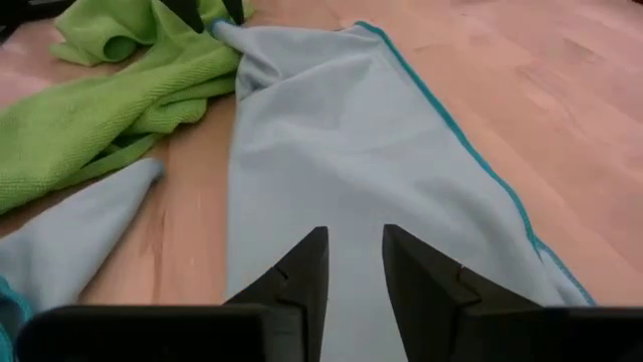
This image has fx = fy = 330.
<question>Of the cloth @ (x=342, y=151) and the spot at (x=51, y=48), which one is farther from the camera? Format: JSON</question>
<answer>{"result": "spot at (x=51, y=48)"}</answer>
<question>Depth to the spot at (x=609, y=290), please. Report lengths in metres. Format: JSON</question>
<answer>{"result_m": 0.153}</answer>
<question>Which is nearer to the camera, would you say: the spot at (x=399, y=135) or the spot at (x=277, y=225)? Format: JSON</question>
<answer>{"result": "spot at (x=277, y=225)"}</answer>
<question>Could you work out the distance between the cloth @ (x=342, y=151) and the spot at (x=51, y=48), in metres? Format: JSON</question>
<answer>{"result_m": 0.379}</answer>
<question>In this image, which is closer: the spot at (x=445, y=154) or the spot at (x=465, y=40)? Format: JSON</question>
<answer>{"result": "spot at (x=445, y=154)"}</answer>
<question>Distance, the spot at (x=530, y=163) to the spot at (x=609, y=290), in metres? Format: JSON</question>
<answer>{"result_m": 0.085}</answer>
